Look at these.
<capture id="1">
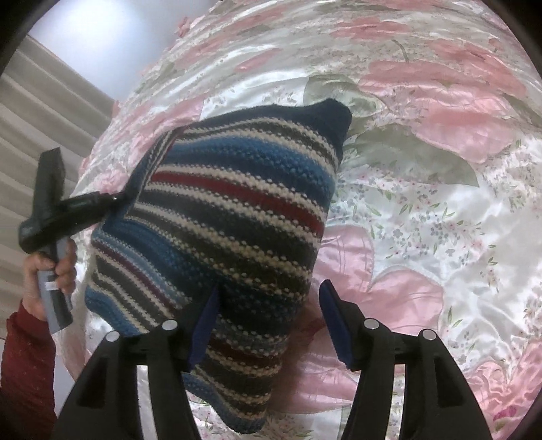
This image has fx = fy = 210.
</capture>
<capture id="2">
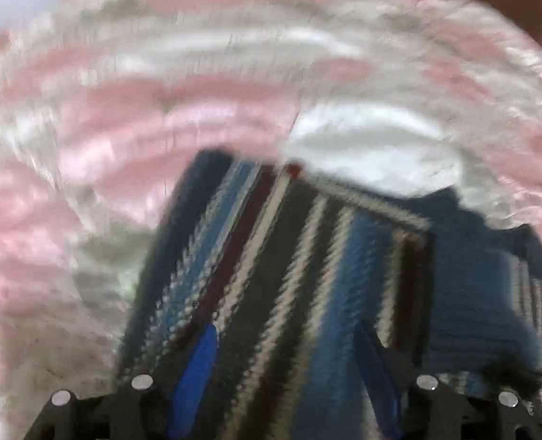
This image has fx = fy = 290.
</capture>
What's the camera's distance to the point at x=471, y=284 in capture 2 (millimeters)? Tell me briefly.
I'd estimate 169 millimeters.
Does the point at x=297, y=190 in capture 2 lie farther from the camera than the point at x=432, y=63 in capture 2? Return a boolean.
false
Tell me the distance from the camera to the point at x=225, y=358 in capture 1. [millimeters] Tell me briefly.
Looks like 108 millimeters.
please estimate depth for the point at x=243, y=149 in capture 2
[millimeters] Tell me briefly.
Its depth is about 205 millimeters.
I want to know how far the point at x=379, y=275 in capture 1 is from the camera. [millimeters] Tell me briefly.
Roughly 146 millimeters.
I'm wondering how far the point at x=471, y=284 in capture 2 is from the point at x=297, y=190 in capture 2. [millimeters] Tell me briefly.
Somewhere around 141 millimeters.
